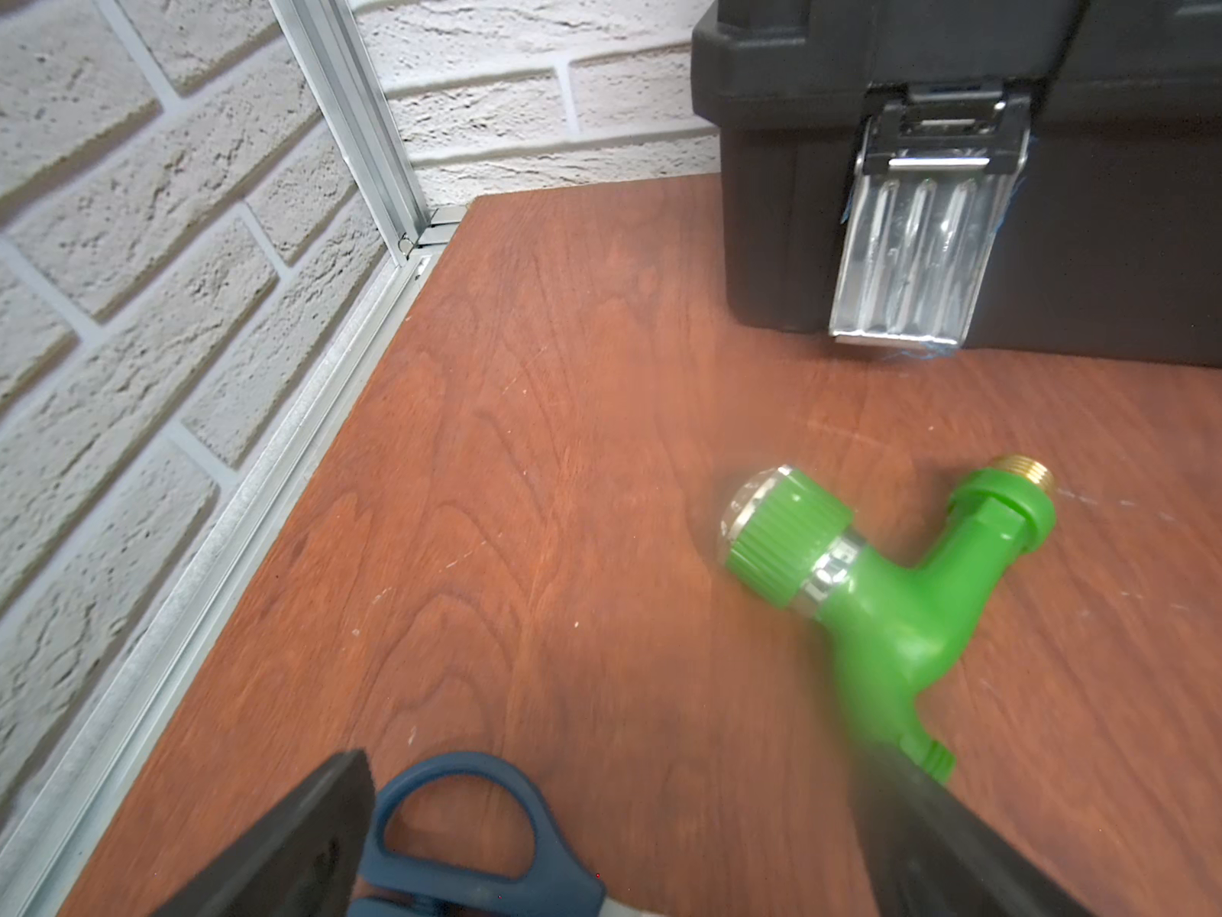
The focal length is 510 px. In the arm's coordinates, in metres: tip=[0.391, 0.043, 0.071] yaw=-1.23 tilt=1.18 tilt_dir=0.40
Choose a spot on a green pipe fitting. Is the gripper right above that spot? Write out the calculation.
Green pipe fitting: pixel (899, 616)
Where the gripper would land: (650, 822)
Offset right in the picture ≈ 0.072 m
Offset up in the picture ≈ 0.039 m
Picture right, in the arm's axes = (cos(yaw), sin(yaw)) = (cos(-1.23), sin(-1.23)) = (0.334, -0.942)
Picture up, in the arm's axes = (-sin(yaw), cos(yaw)) = (0.942, 0.334)
Move = offset right · picture right + offset up · picture up = 0.072 · (0.334, -0.942) + 0.039 · (0.942, 0.334) = (0.061, -0.055) m
Target = tip + move = (0.391, 0.043) + (0.061, -0.055) = (0.452, -0.012) m
Length of the move = √(0.061² + (-0.055)²) = 0.082 m
Lined up (within 0.02 m)? 0.082 ≥ 0.02, so no
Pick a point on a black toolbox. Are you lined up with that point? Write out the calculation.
Black toolbox: pixel (1118, 150)
Where the gripper would land: (650, 822)
Offset right in the picture ≈ 0.155 m
Offset up in the picture ≈ 0.143 m
Picture right, in the arm's axes = (cos(yaw), sin(yaw)) = (cos(-1.23), sin(-1.23)) = (0.334, -0.942)
Picture up, in the arm's axes = (-sin(yaw), cos(yaw)) = (0.942, 0.334)
Move = offset right · picture right + offset up · picture up = 0.155 · (0.334, -0.942) + 0.143 · (0.942, 0.334) = (0.186, -0.098) m
Target = tip + move = (0.391, 0.043) + (0.186, -0.098) = (0.577, -0.055) m
Length of the move = √(0.186² + (-0.098)²) = 0.210 m
Lined up (within 0.02 m)? 0.210 ≥ 0.02, so no
